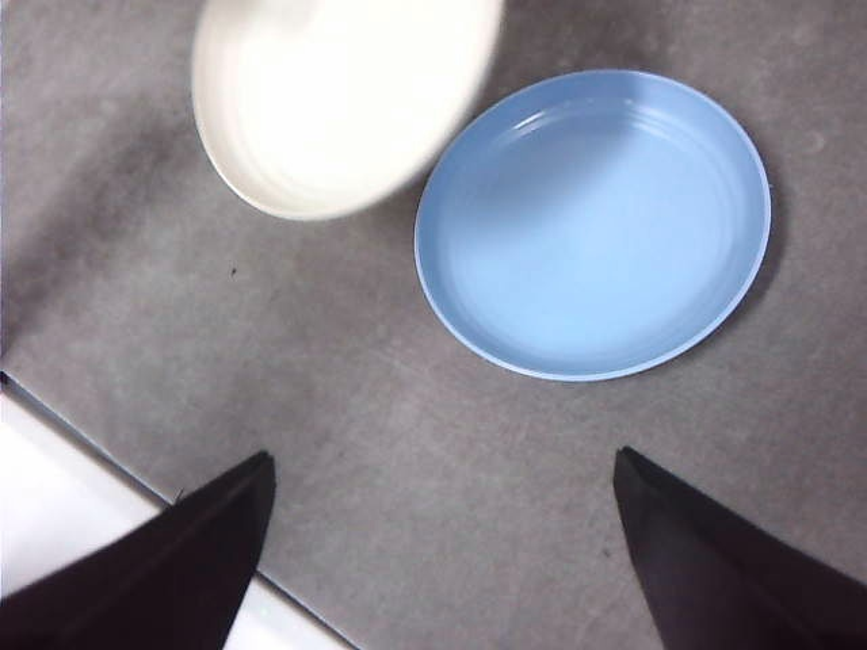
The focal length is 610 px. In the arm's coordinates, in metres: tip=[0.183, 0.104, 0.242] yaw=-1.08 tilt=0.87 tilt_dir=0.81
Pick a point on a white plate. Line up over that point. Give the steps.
White plate: at (340, 102)
Where the gripper would land: (589, 558)
Error right in the image ≈ -0.107 m
Error up in the image ≈ 0.241 m
Image right, in the arm's axes = (cos(yaw), sin(yaw)) = (cos(-1.08), sin(-1.08)) = (0.471, -0.882)
Image up, in the arm's axes = (-sin(yaw), cos(yaw)) = (0.882, 0.471)
Move = error right × image right + error up × image up = -0.107 × (0.471, -0.882) + 0.241 × (0.882, 0.471) = (0.162, 0.208) m
Target = tip + move = (0.183, 0.104) + (0.162, 0.208) = (0.345, 0.312) m
Distance to move = √(0.162² + 0.208²) = 0.264 m
Lined up to begin with (within 0.02 m)? 0.264 ≥ 0.02, so no
